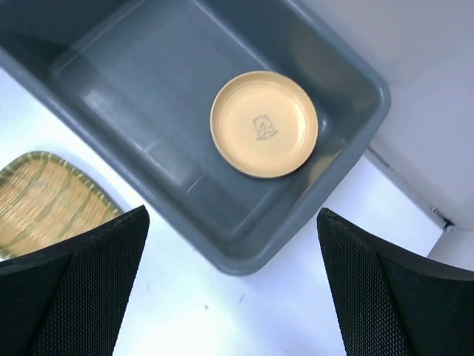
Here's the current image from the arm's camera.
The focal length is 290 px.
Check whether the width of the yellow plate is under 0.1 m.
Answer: no
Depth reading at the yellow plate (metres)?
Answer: Approximately 0.548 m.
